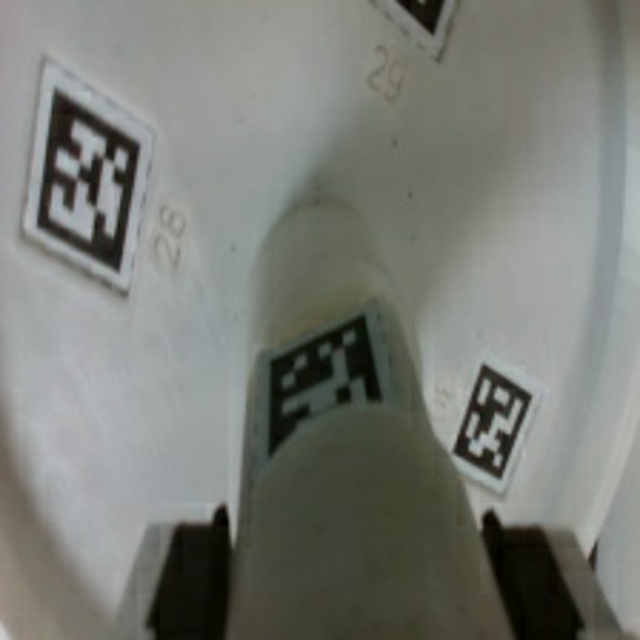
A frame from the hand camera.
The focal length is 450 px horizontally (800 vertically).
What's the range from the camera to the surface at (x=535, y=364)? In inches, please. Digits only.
5.8
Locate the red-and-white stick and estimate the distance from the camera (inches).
no red-and-white stick in view
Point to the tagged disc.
(x=201, y=372)
